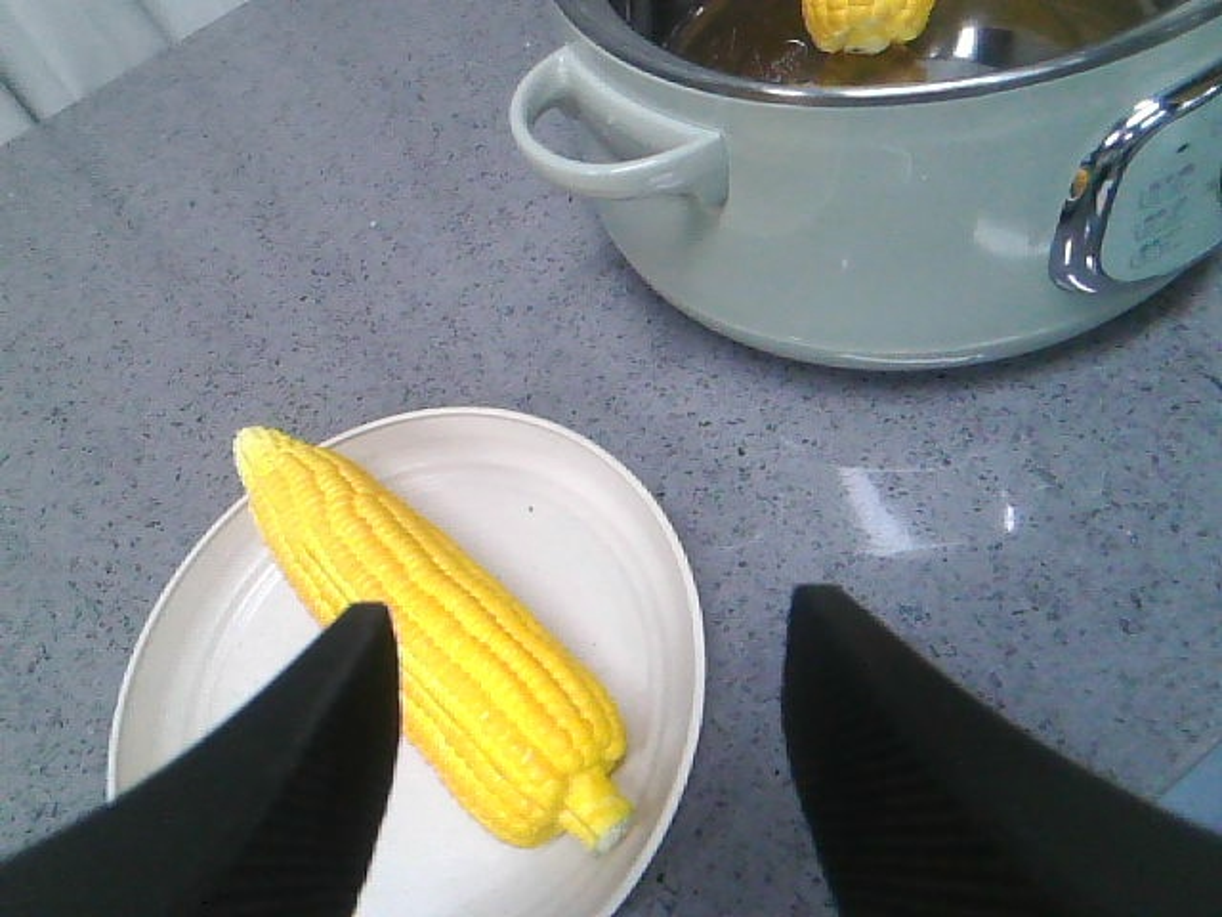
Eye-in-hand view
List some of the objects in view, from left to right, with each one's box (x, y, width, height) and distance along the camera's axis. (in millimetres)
- white plate: [107, 409, 598, 508]; 340 mm
- yellow corn cob: [235, 428, 397, 424]; 263 mm

